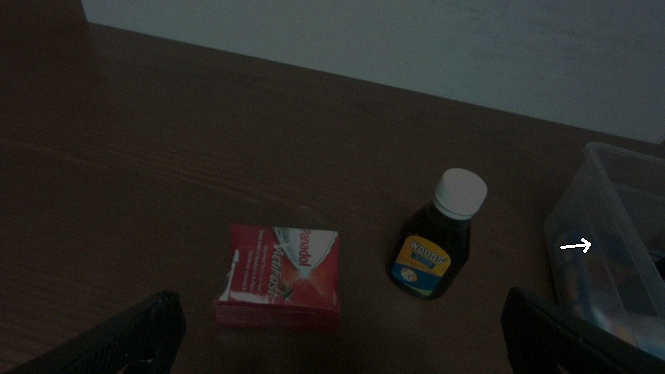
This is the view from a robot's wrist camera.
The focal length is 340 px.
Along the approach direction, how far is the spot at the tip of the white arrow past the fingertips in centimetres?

15.8 centimetres

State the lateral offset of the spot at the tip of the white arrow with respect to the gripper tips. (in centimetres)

21.2 centimetres right

